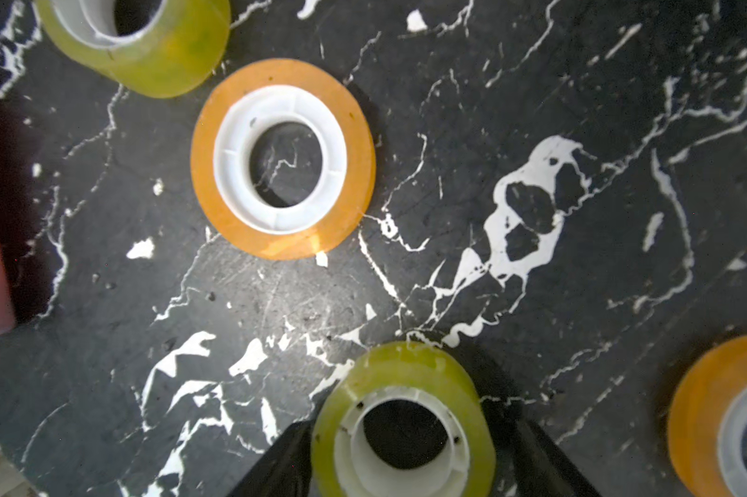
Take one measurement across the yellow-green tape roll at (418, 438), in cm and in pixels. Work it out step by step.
Actual size ≈ 4.7 cm
Opposite edges: (312, 438), (490, 438)
Size in the image = 490 - 312 = 178 px
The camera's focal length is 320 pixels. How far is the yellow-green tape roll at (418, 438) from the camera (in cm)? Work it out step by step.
Depth = focal length * actual size / size in the image = 320 * 4.7 / 178 = 8.4 cm
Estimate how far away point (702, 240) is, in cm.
9.2
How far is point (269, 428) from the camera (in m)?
0.103
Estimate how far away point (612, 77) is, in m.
0.093
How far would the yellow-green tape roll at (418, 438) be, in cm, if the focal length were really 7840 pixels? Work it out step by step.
Depth = focal length * actual size / size in the image = 7840 * 4.7 / 178 = 207.0 cm
